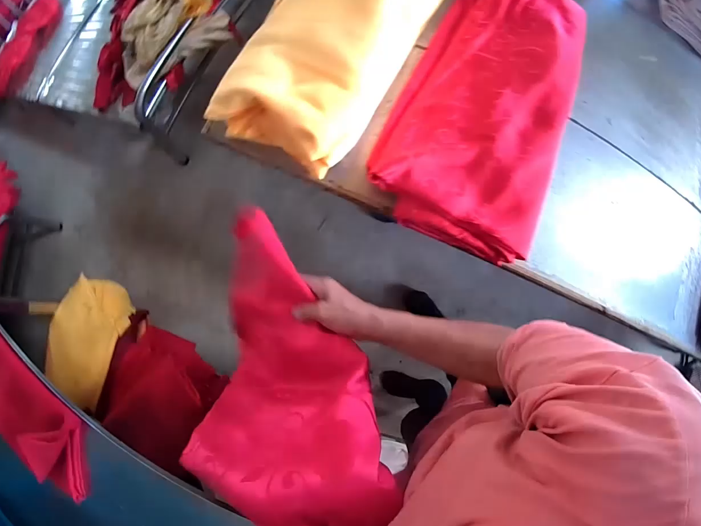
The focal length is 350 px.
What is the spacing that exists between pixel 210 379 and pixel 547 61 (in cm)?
127.7

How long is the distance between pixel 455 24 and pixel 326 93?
380mm

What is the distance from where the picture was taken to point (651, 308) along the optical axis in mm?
570

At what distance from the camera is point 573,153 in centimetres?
61.1

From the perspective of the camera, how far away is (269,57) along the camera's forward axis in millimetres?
485

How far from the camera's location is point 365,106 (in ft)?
1.795

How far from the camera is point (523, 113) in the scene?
54.7 cm

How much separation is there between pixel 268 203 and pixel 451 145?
0.945m

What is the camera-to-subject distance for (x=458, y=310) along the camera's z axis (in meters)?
1.287

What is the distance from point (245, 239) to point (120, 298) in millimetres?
920

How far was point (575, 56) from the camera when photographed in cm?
56.0

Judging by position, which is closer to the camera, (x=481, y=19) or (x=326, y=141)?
(x=326, y=141)

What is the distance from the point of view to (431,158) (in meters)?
0.558

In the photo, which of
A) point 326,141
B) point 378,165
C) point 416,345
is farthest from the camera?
point 378,165

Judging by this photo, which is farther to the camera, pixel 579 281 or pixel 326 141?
pixel 579 281

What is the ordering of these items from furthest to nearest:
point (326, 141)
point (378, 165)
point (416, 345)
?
point (378, 165), point (326, 141), point (416, 345)

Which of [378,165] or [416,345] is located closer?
[416,345]

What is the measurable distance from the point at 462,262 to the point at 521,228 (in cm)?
71.0

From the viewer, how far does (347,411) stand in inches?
14.26

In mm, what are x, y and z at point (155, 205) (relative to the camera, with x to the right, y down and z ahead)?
(-852, -230, 1336)

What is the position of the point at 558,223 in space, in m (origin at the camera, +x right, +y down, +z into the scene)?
(0.404, -0.074, 0.599)

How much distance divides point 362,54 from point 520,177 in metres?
0.340

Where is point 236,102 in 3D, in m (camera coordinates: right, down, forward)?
(-0.191, -0.253, 0.505)
